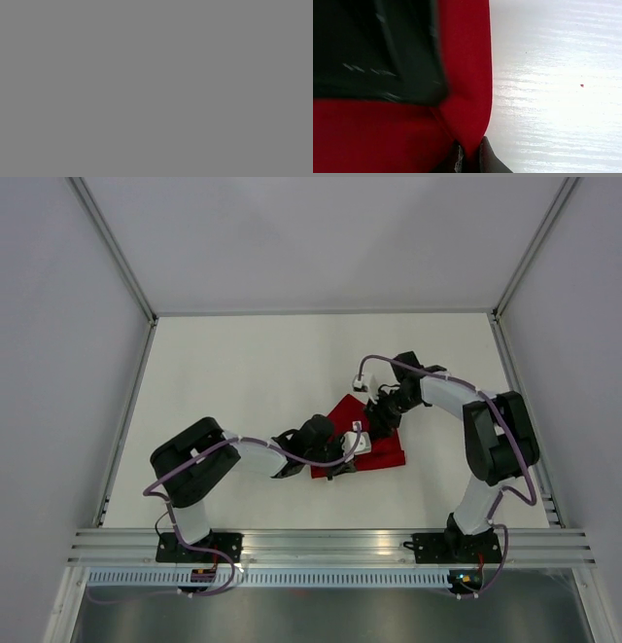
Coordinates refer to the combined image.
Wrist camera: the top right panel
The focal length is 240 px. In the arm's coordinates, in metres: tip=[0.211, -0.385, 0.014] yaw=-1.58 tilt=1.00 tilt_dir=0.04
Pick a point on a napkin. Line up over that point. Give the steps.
Napkin: pixel (365, 139)
Spot straight below the gripper: (471, 142)
Error right in the picture ≈ -0.066 m
Error up in the picture ≈ 0.002 m
Picture right, in the arm's axes = (cos(yaw), sin(yaw)) = (cos(-1.58), sin(-1.58)) = (-0.009, -1.000)
Picture up, in the arm's axes = (-sin(yaw), cos(yaw)) = (1.000, -0.009)
Move = error right · picture right + error up · picture up = -0.066 · (-0.009, -1.000) + 0.002 · (1.000, -0.009) = (0.003, 0.066) m
Target = tip + move = (0.211, -0.385) + (0.003, 0.066) = (0.214, -0.319) m
Length of the move = √(0.003² + 0.066²) = 0.066 m
Lined up before moving (within 0.02 m)? 0.066 ≥ 0.02, so no
